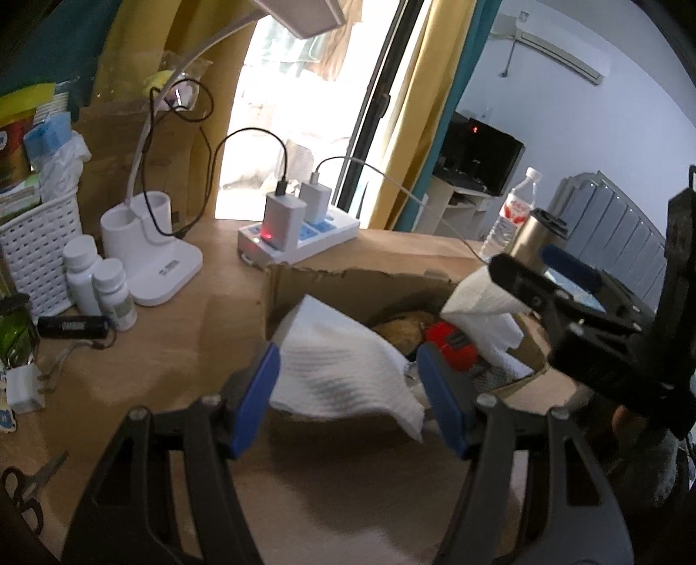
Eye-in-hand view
- d_depth(point 366,62, point 386,317) (mm): 898
- point 349,262 camera range (mm): 374
- distant one of point 545,250, point 188,321: point 188,321
- farther from lens, point 477,414 or point 529,170: point 529,170
- point 529,170 ↔ point 188,321 distance (mm): 602
